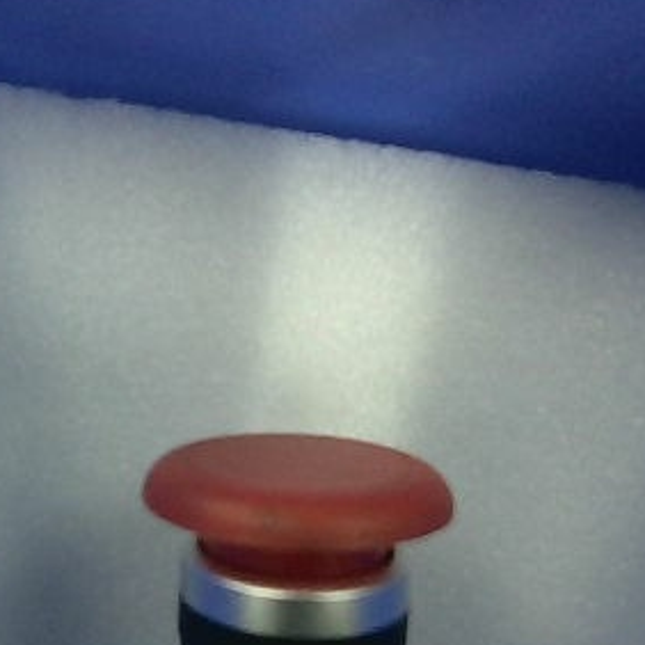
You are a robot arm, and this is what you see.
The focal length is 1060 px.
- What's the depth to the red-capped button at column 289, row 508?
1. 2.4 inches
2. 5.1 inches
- 2
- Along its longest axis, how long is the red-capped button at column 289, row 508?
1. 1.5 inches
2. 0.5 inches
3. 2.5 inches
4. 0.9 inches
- 1
